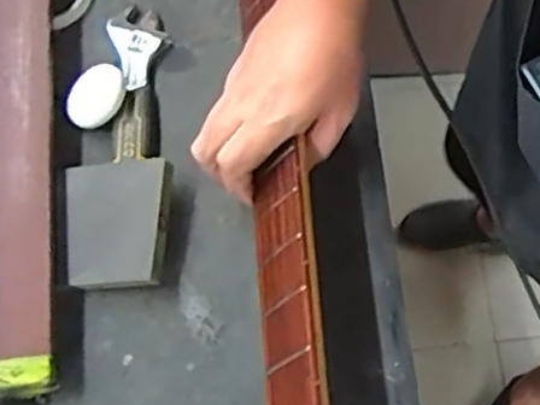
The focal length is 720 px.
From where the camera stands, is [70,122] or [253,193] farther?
[70,122]

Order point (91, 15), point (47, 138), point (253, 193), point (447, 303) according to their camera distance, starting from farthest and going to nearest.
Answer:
point (447, 303)
point (91, 15)
point (47, 138)
point (253, 193)

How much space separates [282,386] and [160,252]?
148 mm

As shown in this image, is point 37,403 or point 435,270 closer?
point 37,403

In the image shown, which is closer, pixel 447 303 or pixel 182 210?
pixel 182 210

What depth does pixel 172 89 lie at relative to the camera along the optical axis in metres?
0.654

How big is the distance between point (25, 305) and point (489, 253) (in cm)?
98.4

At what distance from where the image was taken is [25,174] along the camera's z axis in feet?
1.877

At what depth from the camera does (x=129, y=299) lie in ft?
1.811

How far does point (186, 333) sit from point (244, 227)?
101 millimetres

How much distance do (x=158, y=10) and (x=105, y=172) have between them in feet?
0.597

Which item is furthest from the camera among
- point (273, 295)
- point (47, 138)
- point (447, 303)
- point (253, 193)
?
point (447, 303)

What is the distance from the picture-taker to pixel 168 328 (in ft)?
1.762

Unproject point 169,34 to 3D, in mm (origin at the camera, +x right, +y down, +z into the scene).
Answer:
(-85, -147, 676)

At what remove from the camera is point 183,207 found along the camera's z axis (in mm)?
581

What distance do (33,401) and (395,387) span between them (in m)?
0.249

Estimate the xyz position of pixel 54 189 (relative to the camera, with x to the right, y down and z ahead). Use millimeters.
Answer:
(-156, -8, 576)

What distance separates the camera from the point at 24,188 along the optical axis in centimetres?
56.8

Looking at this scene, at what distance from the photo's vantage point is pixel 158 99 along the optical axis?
643 mm

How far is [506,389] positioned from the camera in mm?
1170

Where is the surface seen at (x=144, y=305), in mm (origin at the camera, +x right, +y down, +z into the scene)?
(-90, 77, 550)

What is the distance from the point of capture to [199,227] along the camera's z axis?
1.902ft

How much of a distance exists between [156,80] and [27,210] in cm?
16.3
